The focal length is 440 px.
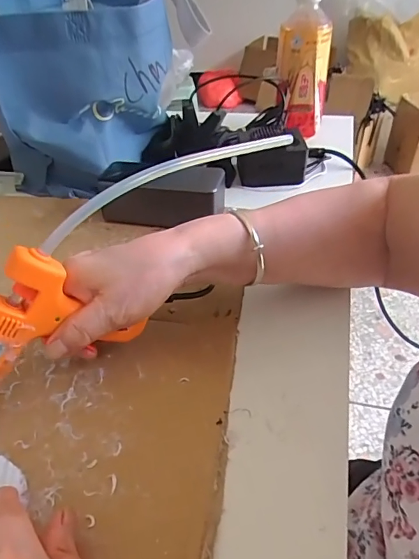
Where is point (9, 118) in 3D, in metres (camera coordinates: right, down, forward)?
(-0.220, -0.177, 0.474)

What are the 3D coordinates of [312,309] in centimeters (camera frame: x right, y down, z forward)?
(8.8, 2.7, 39.4)

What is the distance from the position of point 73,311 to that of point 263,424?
0.150 m

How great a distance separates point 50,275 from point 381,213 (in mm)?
247

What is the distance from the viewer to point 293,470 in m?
0.274

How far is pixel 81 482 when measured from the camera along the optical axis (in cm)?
25.9

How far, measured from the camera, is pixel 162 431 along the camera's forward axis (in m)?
0.286

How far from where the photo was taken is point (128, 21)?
44.0cm

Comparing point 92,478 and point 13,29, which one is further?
point 13,29

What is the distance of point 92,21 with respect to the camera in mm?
423

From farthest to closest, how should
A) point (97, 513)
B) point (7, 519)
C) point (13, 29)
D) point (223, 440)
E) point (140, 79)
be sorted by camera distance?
point (140, 79) → point (13, 29) → point (223, 440) → point (97, 513) → point (7, 519)

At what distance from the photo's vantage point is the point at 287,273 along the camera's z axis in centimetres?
35.3

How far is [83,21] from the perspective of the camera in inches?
16.55

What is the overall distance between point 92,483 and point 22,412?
77 mm

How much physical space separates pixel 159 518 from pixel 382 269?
0.251 metres

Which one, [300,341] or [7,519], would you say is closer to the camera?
[7,519]

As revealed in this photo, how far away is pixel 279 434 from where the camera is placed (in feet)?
0.965

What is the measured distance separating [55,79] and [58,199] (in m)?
0.147

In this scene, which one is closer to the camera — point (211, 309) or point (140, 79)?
point (211, 309)

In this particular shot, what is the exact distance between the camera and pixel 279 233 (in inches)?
13.17

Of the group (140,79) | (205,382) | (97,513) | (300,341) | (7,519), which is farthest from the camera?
(140,79)

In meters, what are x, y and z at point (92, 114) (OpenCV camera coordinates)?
(-0.135, -0.188, 0.500)

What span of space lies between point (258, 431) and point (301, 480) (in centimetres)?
4.0
